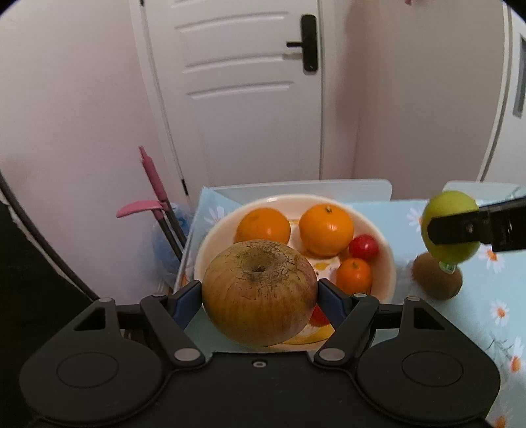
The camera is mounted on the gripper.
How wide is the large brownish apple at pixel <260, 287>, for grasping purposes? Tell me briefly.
6.5 centimeters or so.

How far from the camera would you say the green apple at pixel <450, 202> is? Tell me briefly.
Roughly 13.1 centimeters from the viewpoint.

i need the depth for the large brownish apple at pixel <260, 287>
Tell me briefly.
It's 12.3 centimeters away.

